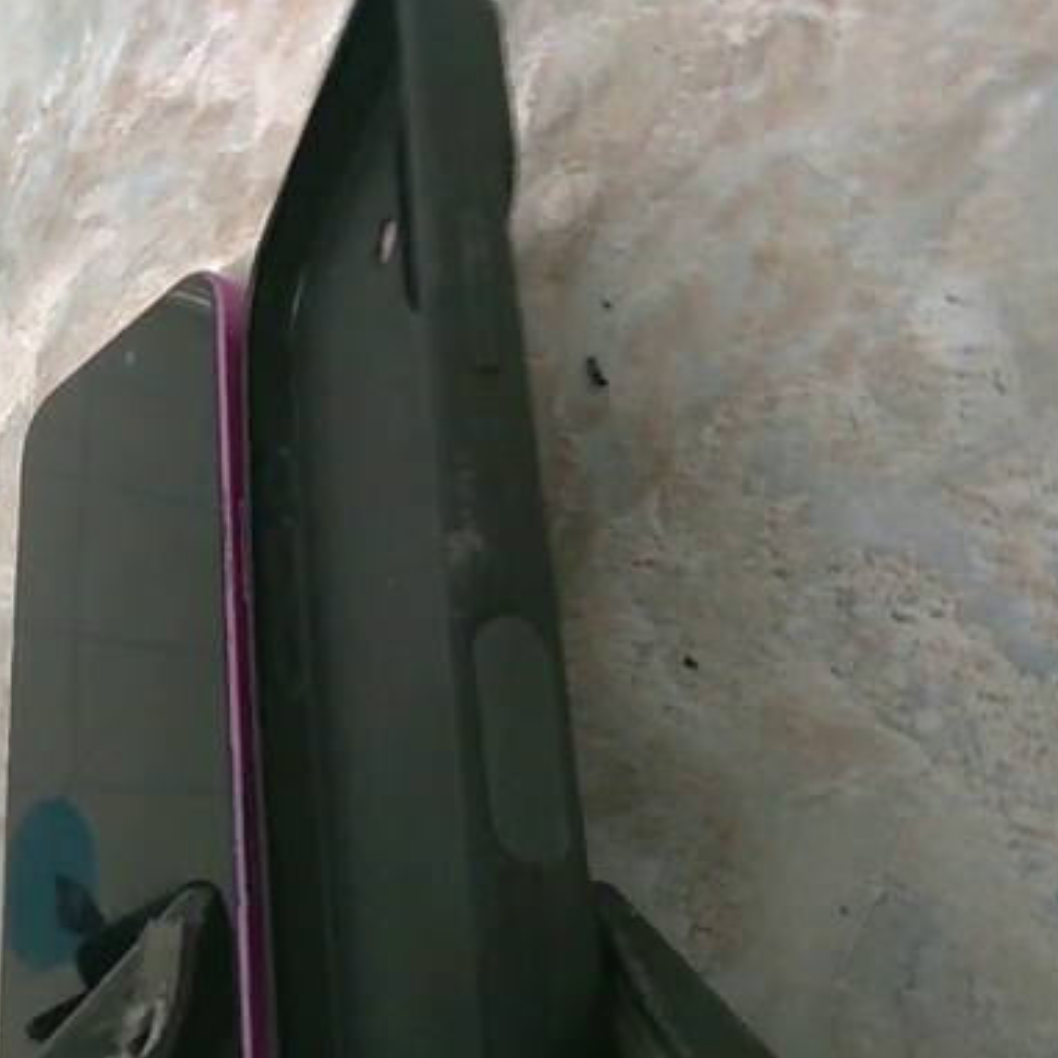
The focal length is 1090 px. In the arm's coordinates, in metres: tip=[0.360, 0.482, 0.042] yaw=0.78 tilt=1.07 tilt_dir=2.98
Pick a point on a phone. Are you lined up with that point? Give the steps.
Phone: pixel (117, 691)
Spot straight below the gripper: (604, 945)
Gap right in the picture ≈ -0.083 m
Gap up in the picture ≈ 0.038 m
Picture right, in the arm's axes = (cos(yaw), sin(yaw)) = (cos(0.78), sin(0.78)) = (0.711, 0.703)
Picture up, in the arm's axes = (-sin(yaw), cos(yaw)) = (-0.703, 0.711)
Move = gap right × picture right + gap up × picture up = -0.083 × (0.711, 0.703) + 0.038 × (-0.703, 0.711) = (-0.086, -0.031) m
Target = tip + move = (0.360, 0.482) + (-0.086, -0.031) = (0.274, 0.451) m
Distance to move = √((-0.086)² + (-0.031)²) = 0.091 m
Lined up (within 0.02 m)? 0.091 ≥ 0.02, so no
